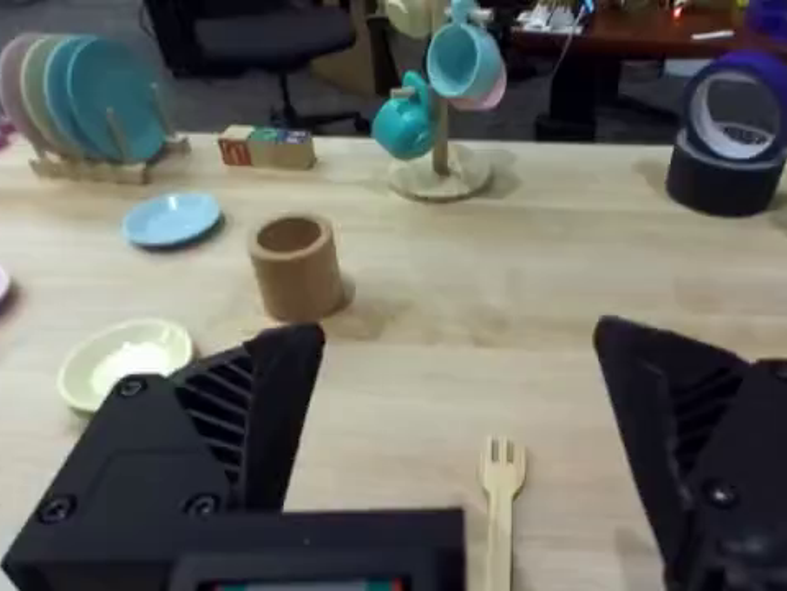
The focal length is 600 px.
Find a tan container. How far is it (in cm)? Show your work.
Location: (295, 266)
Opposite edges: (257, 279), (336, 258)
Size in pixels = √((336 - 257)² + (279 - 258)²) = 82 px
Physical size ≈ 5.4 cm
Distance = focal length · physical size / size in pixels = 600 · 5.4 / 82 = 39.5 cm
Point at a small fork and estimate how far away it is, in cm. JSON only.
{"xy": [497, 494], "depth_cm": 31.3}
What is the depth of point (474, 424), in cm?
35.3
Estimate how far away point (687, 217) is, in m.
0.525
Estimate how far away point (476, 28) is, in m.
0.469
